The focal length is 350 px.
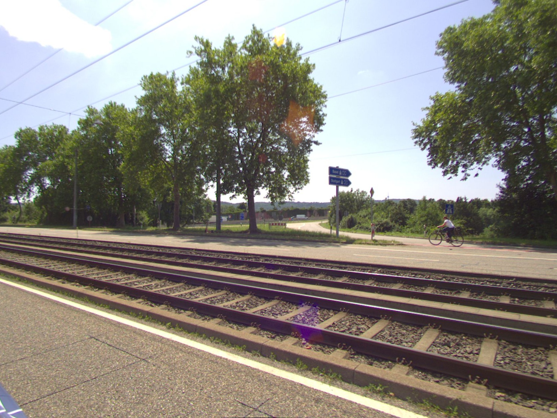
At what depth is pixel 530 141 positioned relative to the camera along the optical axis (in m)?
26.7

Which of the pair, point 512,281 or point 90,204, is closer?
point 512,281

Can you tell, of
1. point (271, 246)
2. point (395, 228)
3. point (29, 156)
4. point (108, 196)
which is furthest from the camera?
point (29, 156)

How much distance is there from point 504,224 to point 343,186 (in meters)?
14.6

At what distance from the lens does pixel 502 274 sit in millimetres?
9386

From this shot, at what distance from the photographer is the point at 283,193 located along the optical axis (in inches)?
1296

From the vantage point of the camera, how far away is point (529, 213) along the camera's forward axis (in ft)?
85.1

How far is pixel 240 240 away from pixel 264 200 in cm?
845

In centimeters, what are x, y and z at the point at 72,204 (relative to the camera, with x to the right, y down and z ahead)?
(-3343, -64, 5474)

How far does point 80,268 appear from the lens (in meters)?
10.8

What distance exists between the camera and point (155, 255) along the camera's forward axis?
1450 cm

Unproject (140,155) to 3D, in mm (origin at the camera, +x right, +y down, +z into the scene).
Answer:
(-14105, -5295, 34870)

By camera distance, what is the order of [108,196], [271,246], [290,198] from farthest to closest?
[108,196] > [290,198] > [271,246]

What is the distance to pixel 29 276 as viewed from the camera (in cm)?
926

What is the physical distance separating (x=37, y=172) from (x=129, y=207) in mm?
24585

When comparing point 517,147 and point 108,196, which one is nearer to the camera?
point 517,147

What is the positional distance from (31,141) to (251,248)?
206ft

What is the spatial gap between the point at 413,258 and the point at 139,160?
33506mm

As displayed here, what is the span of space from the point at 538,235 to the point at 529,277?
63.0 ft

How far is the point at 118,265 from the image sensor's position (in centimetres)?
1073

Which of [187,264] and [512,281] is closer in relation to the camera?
[512,281]

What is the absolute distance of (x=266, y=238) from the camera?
2887 cm

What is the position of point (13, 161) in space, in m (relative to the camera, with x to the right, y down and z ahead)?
(-50.08, -8.78, 63.25)
